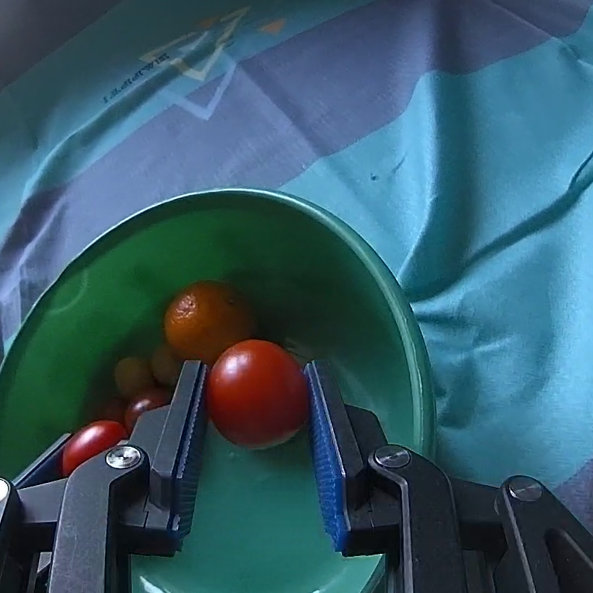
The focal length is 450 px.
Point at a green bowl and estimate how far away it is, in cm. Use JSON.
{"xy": [258, 590], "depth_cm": 15.5}
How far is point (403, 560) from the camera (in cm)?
5.2
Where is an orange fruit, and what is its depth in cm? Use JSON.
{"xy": [210, 316], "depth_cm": 20.1}
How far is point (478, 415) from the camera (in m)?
0.162
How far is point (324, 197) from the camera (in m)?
0.259
